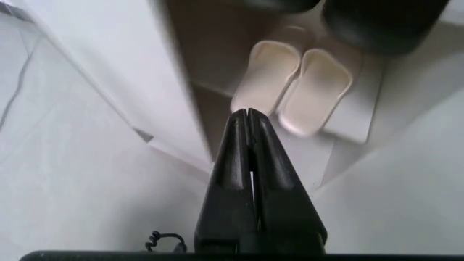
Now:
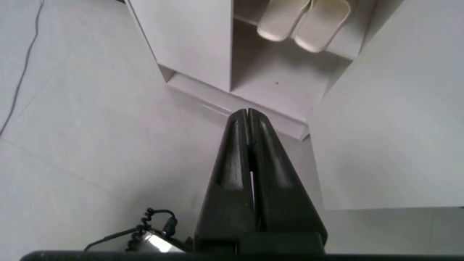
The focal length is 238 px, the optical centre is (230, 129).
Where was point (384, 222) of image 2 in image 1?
out of view
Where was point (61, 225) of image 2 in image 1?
out of view
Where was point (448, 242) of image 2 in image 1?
out of view
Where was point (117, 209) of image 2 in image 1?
out of view
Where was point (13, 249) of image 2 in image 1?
out of view
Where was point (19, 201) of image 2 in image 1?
out of view
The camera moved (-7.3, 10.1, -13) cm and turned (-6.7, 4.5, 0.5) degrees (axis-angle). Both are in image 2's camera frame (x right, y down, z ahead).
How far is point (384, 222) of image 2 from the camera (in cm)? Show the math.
Same point in image 1: out of view, so can't triangulate
Estimated depth ≈ 73.4 cm
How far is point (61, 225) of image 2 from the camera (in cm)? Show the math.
Same point in image 1: out of view, so can't triangulate
Estimated depth ≈ 77.6 cm
